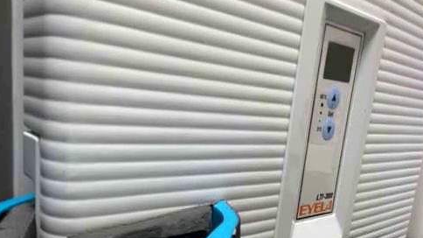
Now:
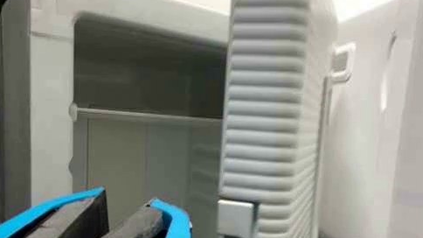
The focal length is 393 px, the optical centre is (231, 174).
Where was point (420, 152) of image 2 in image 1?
out of view
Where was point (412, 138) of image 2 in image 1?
out of view
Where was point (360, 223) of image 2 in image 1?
out of view
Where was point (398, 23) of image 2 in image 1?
out of view
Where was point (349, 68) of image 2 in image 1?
out of view
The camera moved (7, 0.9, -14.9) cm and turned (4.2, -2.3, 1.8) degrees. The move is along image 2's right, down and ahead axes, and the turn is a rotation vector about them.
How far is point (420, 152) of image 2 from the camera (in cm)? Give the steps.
In image 1: out of view, so can't triangulate
Estimated depth: about 41.7 cm
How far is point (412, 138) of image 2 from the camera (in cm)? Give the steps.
In image 1: out of view, so can't triangulate
Estimated depth: about 41.2 cm
